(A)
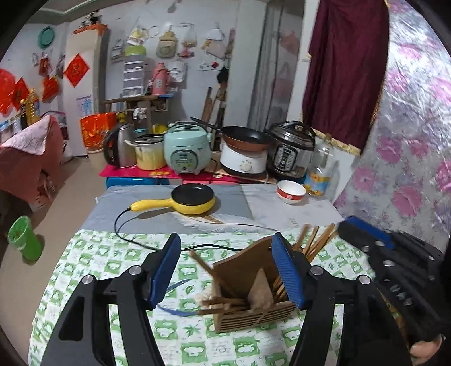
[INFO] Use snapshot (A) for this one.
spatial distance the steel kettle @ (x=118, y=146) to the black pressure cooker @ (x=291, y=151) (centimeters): 82.5
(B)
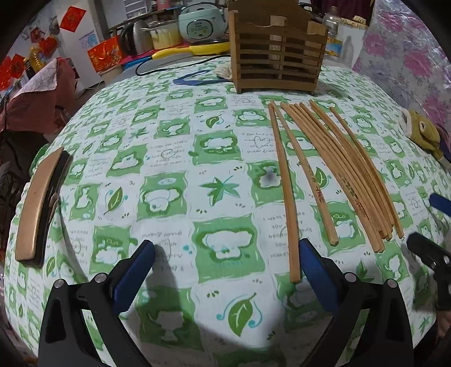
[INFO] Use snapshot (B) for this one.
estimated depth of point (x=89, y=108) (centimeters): 27.6
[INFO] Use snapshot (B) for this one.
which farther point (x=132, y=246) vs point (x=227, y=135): point (x=227, y=135)
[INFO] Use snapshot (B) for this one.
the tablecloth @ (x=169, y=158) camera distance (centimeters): 15.8
